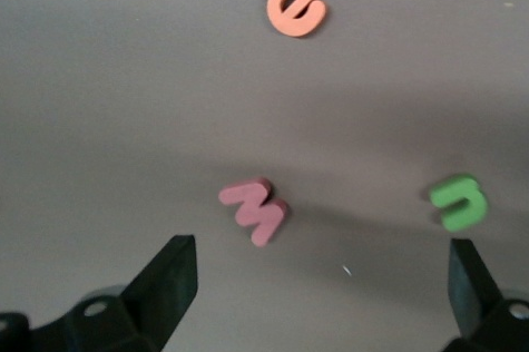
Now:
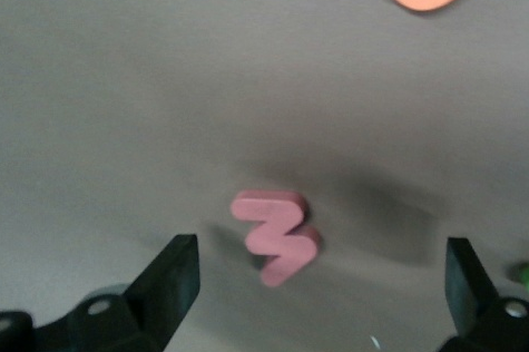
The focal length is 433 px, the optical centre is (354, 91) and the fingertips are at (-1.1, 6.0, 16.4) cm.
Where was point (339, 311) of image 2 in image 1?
[314, 252]
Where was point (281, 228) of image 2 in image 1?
[255, 203]
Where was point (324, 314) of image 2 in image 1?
[305, 257]
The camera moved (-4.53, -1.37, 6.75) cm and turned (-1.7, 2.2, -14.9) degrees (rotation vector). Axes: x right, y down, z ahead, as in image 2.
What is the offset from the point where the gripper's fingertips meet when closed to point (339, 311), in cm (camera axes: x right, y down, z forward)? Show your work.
Match in image 1: (314, 252)
Lens distortion: small
Without the rotation = (314, 252) rotated by (1.7, -2.2, 14.9) degrees = (260, 221)
Parallax in y = 221 - 311 = -90 px
Pixels from centre = 221 - 91 = 130 px
Depth = (focal length * move down - pixels from centre * move ahead) / parallax = (433 * (-1.37) - 130 * 6.75) / (-90) = (-593.21 - 877.5) / (-90) = -1470.71 / (-90) = 16.3 cm
Right of the camera = (x - centre x) * depth / focal length = (339 - 354) * 16.3 / 433 = -0.6 cm
Down from the camera = (y - centre y) * depth / focal length = (311 - 91) * 16.3 / 433 = 8.3 cm
Offset = (right, down, depth) - fingertips = (-0.6, 8.3, 16.3) - (-1.1, 6.0, 16.4) = (0.5, 2.3, -0.1) cm
Would closing now pinch that exact spot? no
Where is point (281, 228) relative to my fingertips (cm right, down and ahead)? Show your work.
Match in image 1: (255, 203)
Lens distortion: small
Without the rotation = (255, 203) rotated by (1.7, -2.2, 14.9) degrees = (214, 159)
Parallax in y = 159 - 228 = -69 px
Pixels from centre = 159 - 91 = 68 px
Depth = (focal length * move down - pixels from centre * move ahead) / parallax = (433 * (-1.37) - 68 * 6.75) / (-69) = (-593.21 - 459) / (-69) = -1052.21 / (-69) = 15.2 cm
Right of the camera = (x - centre x) * depth / focal length = (281 - 354) * 15.2 / 433 = -2.6 cm
Down from the camera = (y - centre y) * depth / focal length = (228 - 91) * 15.2 / 433 = 4.8 cm
Offset = (right, down, depth) - fingertips = (-2.6, 4.8, 15.2) - (-1.1, 6.0, 16.4) = (-1.5, -1.2, -1.2) cm
Would closing now pinch that exact spot? maybe
